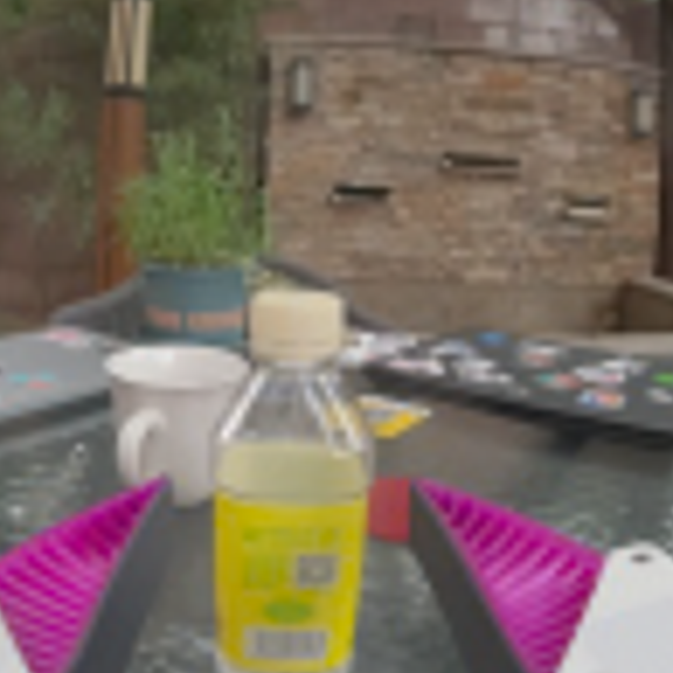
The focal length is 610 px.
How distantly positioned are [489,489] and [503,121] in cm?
332.3

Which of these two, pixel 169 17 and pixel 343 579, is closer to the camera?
pixel 343 579

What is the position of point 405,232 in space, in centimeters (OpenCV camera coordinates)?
(40.5, -59.4, 346.0)

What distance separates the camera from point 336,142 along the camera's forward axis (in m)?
3.30

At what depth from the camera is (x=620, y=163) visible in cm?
344.9

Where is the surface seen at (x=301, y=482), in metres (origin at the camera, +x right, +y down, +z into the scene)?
(-0.012, 0.052, 0.211)

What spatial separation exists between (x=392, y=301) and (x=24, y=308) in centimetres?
219.4

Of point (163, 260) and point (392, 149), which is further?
point (392, 149)

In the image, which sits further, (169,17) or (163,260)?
(169,17)

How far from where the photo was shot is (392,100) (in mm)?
3258

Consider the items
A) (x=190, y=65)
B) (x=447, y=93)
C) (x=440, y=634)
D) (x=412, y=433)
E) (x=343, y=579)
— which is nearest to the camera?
(x=343, y=579)

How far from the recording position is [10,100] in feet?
7.82

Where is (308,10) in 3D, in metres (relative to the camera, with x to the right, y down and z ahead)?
(-0.144, -1.846, 3.101)

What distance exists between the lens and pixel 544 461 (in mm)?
479

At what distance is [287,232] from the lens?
3411 mm

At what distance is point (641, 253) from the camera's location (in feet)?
11.89

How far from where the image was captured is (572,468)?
0.46 m

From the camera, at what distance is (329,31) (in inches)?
123.83

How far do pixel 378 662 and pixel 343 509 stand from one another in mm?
96

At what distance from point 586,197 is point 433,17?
57.08 inches

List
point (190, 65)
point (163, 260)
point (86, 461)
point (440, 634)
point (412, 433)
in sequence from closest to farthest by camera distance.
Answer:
point (440, 634), point (86, 461), point (412, 433), point (163, 260), point (190, 65)

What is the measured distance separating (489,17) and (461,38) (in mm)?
236

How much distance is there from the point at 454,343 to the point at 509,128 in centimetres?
297.0
